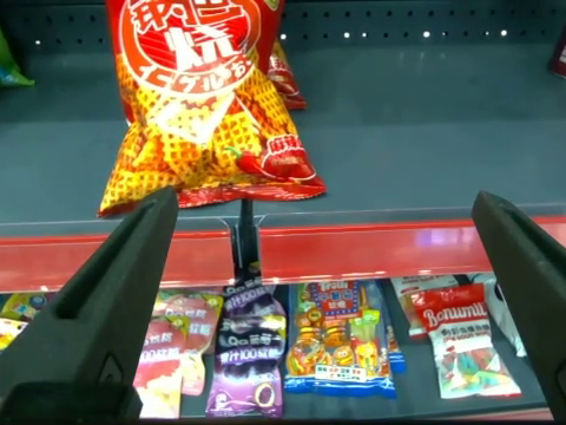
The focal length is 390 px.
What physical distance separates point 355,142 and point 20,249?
272 millimetres

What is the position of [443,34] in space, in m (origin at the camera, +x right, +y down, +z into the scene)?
(0.200, -0.221, 0.472)

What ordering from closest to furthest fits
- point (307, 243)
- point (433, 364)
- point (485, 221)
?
1. point (485, 221)
2. point (307, 243)
3. point (433, 364)

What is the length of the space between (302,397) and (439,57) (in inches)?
19.32

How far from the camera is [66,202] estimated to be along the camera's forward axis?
300mm

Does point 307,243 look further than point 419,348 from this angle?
No

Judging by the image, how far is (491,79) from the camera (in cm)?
41.4

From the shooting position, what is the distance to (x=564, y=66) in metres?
0.395

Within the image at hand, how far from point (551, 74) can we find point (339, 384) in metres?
0.477

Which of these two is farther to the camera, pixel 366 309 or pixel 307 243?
pixel 366 309

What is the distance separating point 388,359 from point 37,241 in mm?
494

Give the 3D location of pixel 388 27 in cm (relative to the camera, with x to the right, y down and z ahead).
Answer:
(12.9, -22.5, 46.6)

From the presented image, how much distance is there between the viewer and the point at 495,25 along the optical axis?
0.465m

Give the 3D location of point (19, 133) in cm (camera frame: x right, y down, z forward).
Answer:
(-24.6, -7.3, 36.8)

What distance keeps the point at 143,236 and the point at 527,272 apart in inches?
3.93

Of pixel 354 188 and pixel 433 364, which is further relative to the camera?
pixel 433 364

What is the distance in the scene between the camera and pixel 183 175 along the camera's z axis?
25.3 centimetres

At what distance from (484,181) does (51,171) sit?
0.353 m

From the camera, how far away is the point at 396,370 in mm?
571

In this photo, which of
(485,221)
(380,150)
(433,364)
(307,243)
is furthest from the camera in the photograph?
(433,364)

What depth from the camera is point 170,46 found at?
0.246 m

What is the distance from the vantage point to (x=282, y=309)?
64.2 centimetres

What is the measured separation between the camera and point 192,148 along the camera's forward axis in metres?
0.244
